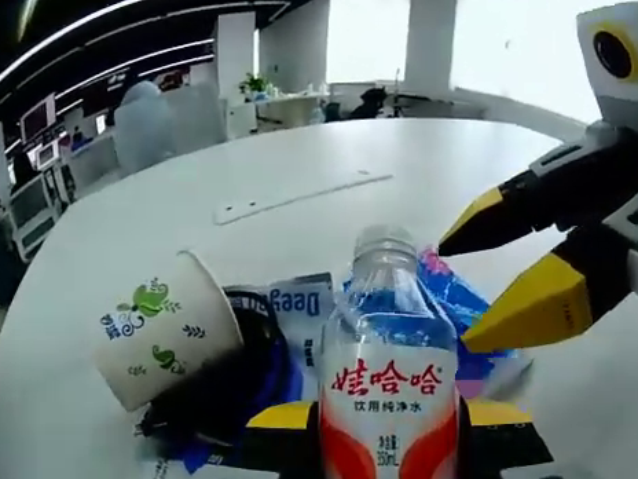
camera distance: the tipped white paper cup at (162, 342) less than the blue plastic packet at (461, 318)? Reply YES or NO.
YES
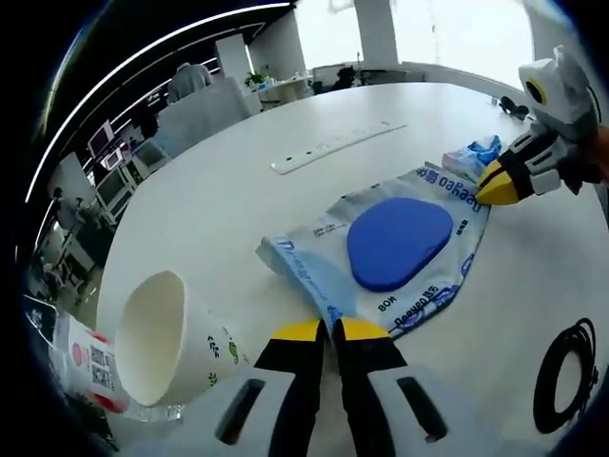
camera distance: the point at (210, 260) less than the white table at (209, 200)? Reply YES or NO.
YES
